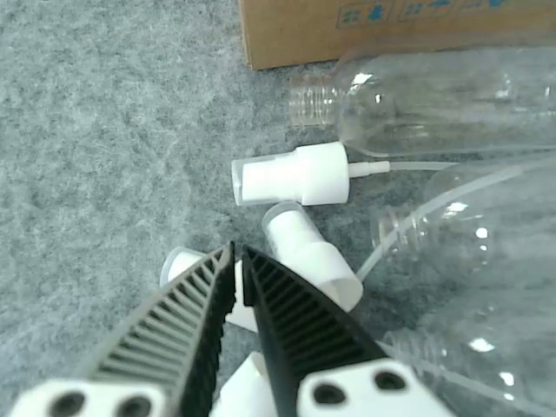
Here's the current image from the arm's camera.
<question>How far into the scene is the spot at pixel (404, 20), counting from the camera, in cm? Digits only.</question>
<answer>15.5</answer>
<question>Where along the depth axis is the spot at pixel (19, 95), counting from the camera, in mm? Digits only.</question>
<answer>190</answer>
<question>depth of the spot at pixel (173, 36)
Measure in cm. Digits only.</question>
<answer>19.0</answer>
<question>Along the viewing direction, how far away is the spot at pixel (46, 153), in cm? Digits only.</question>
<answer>18.3</answer>
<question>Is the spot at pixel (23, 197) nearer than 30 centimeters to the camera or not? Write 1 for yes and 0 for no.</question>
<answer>1</answer>
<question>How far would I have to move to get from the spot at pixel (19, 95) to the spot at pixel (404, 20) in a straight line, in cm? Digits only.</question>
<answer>17.9</answer>
